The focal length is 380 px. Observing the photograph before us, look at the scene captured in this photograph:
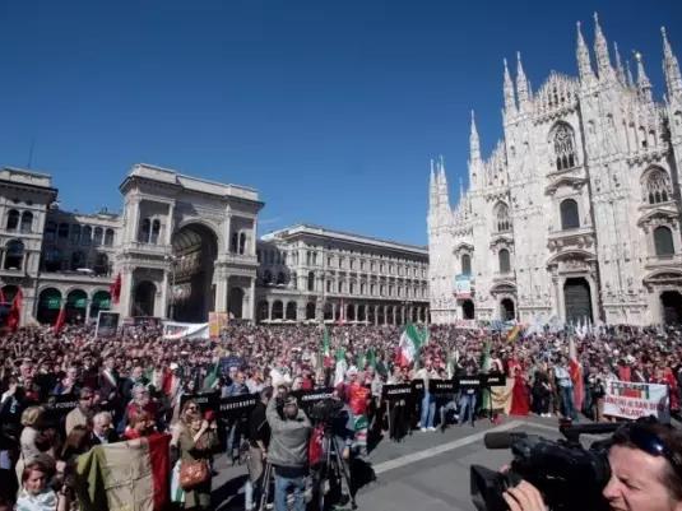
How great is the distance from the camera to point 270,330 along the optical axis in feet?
106

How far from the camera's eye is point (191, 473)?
4338 millimetres

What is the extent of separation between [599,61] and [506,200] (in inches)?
497

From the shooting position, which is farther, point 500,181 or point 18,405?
point 500,181

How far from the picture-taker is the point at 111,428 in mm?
4497

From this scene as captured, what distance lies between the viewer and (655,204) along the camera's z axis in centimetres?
2859

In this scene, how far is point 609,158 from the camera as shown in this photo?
3019cm

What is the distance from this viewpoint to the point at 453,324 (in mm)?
35730

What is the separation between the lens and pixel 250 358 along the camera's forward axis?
1592 centimetres

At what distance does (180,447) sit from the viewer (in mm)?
4600

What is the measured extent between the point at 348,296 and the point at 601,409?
4681 centimetres

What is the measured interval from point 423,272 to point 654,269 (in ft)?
143

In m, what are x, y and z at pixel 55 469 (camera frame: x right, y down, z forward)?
(-2.55, 1.91, 3.31)

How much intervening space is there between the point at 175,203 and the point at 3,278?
16.7 m

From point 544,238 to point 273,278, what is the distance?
3290cm

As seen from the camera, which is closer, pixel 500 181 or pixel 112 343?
pixel 112 343

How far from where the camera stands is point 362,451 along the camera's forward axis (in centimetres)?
716

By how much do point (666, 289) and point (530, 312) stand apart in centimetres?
884

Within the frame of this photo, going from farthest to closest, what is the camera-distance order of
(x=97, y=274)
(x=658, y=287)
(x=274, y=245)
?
(x=274, y=245) → (x=97, y=274) → (x=658, y=287)

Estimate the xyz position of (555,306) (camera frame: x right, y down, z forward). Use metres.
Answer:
(17.46, 4.19, 32.36)

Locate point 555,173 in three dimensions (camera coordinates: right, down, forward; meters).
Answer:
(18.53, -7.08, 34.34)

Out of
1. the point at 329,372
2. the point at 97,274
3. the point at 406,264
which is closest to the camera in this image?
the point at 329,372

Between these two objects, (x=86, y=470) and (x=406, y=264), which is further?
(x=406, y=264)
